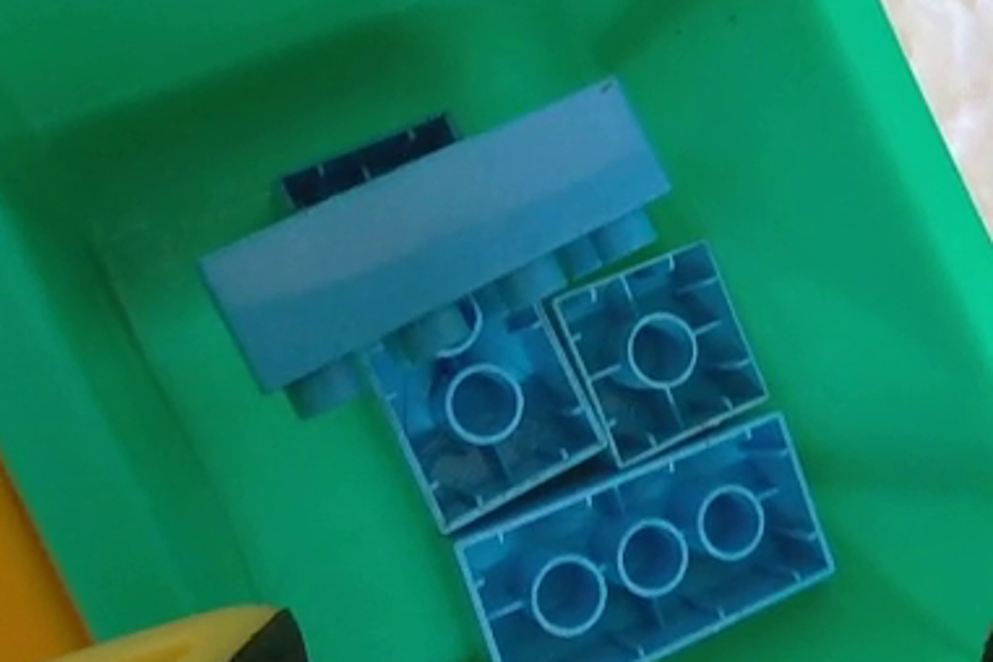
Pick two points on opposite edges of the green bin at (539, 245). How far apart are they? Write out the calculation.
Actual size ≈ 11.9 cm
Opposite edges: (19, 487), (911, 73)
Size in the image = √((911 − 19)² + (487 − 73)²) = 983 px
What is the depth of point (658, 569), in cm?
17.6
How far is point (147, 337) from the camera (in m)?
0.174
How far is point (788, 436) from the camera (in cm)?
18.7
